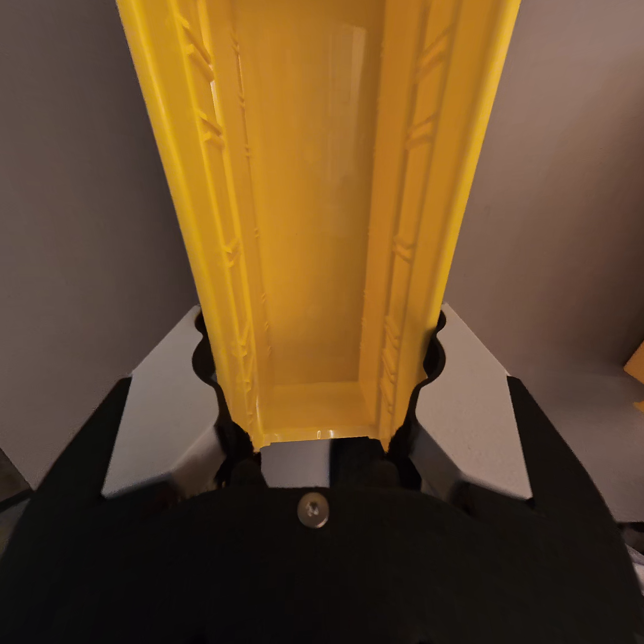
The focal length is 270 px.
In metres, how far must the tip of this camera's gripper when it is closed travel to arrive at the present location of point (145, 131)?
0.14

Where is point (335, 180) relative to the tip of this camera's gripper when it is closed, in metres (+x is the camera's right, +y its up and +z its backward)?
(0.008, 0.070, -0.008)

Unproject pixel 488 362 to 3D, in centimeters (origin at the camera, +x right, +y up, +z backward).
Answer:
(5.5, -1.3, -8.9)

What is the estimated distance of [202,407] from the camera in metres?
0.07

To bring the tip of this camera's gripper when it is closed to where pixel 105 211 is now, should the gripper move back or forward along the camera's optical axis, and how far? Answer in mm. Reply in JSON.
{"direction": "forward", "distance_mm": 24}

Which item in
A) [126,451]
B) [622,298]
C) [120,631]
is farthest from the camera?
[622,298]

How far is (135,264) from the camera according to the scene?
192 millimetres

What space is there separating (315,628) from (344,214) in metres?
0.17

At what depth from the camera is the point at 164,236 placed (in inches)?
7.30

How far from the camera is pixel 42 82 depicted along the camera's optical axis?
0.15 metres

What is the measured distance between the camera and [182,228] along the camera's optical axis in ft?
0.29

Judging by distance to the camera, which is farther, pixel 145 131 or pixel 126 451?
pixel 145 131

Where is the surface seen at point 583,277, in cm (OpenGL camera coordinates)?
(20.5, 3.5, -21.1)

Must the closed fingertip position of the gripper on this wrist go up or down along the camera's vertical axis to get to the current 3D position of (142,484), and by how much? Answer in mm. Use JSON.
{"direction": "down", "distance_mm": 49}

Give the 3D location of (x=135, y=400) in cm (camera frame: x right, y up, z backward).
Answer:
(-5.3, -2.2, -7.7)

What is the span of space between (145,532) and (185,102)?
0.11 m

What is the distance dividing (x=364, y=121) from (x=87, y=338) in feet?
0.83

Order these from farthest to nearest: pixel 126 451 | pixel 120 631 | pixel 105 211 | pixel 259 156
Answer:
1. pixel 105 211
2. pixel 259 156
3. pixel 126 451
4. pixel 120 631

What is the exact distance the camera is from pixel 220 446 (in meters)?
0.07

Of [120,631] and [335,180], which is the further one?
[335,180]

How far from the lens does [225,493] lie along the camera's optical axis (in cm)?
5.2

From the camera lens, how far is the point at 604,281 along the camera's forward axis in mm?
213

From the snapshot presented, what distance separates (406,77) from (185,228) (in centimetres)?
11.1

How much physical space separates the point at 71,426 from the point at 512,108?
0.43 meters

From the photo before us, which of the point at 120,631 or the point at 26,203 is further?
the point at 26,203

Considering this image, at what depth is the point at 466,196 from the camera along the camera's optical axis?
0.09 meters

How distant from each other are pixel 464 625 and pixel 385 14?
209 millimetres
